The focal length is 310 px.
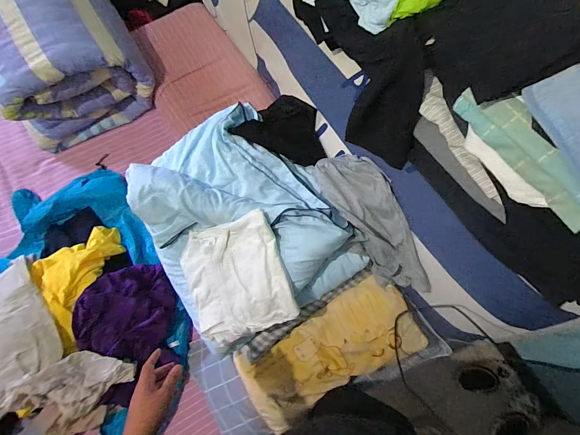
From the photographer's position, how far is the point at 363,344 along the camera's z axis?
2.343ft

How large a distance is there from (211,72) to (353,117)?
0.627 meters

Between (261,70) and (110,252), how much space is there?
0.724 meters

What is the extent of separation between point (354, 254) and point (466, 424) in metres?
0.972

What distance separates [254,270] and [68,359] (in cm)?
48.1

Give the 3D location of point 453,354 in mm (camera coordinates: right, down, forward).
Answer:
(647, 542, 1191)

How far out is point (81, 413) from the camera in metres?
0.767

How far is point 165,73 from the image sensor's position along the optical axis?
3.589ft

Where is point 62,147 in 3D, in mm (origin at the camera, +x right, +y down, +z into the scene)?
(-746, -230, 1093)

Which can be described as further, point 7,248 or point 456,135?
point 7,248

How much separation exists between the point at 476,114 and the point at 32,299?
1000 mm

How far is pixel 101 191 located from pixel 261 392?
79.7 centimetres

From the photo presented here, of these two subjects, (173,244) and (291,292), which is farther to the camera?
(173,244)

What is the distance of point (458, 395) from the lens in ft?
3.807

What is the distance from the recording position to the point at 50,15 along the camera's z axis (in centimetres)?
87.3

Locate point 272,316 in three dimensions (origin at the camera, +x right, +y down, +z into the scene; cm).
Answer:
(-3.6, 21.0, 67.2)

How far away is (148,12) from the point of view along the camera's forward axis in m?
1.219

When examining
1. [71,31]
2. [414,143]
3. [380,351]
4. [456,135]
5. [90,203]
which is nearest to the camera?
[456,135]

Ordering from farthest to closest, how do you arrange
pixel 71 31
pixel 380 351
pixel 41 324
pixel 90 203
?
1. pixel 90 203
2. pixel 71 31
3. pixel 41 324
4. pixel 380 351

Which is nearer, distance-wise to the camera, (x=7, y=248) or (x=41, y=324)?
(x=41, y=324)

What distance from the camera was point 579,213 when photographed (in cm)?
38.9

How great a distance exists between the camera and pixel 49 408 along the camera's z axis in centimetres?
74.7

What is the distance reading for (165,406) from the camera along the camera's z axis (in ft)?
1.552
